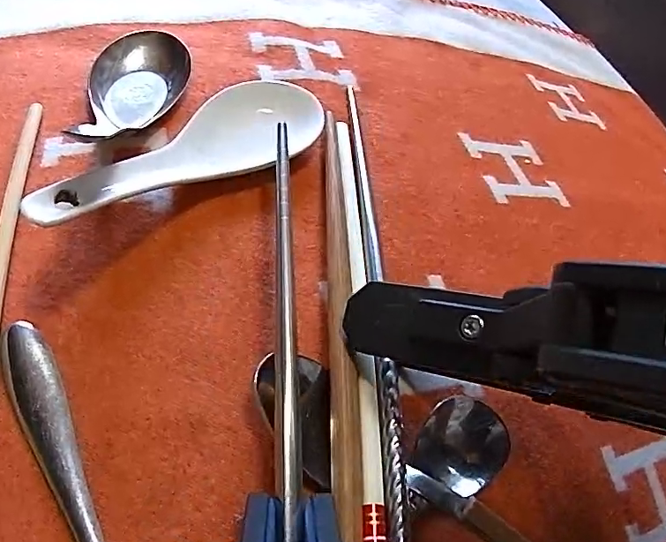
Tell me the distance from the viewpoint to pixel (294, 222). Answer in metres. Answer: 0.180 m
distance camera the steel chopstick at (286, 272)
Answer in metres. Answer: 0.150 m
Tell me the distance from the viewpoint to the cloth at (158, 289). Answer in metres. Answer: 0.150 m
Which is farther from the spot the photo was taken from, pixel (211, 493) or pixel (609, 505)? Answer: pixel (609, 505)
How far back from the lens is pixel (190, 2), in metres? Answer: 0.258 m
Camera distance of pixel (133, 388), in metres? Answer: 0.131 m
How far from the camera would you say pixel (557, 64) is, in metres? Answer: 0.346 m
